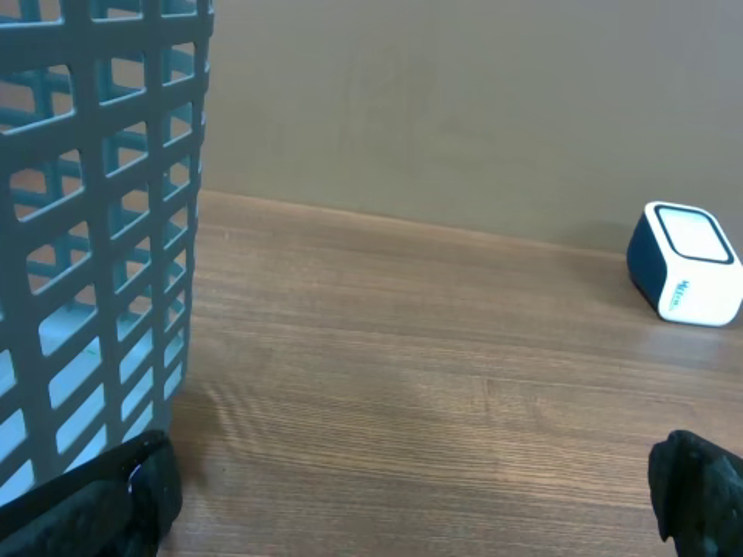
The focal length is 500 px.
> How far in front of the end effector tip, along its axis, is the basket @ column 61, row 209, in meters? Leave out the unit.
0.064
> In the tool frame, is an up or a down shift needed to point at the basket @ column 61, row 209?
up
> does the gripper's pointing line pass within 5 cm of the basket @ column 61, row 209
No
